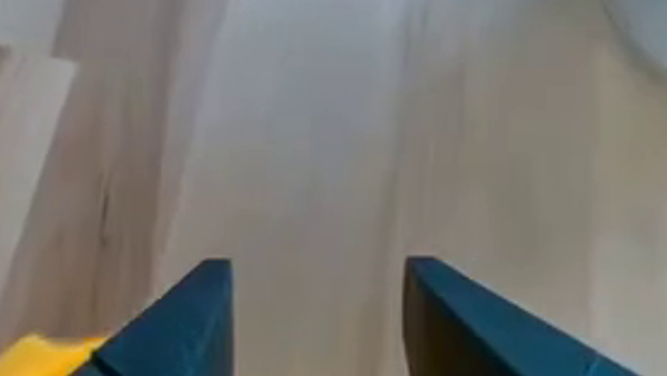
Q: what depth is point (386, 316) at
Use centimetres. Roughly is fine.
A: 24 centimetres
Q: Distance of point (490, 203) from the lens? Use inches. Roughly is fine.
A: 10 inches
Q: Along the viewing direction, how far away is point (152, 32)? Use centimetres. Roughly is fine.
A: 27 centimetres
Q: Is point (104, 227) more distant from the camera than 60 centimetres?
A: no
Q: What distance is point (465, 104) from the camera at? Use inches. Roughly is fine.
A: 11 inches
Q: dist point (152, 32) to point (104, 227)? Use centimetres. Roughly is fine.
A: 7 centimetres
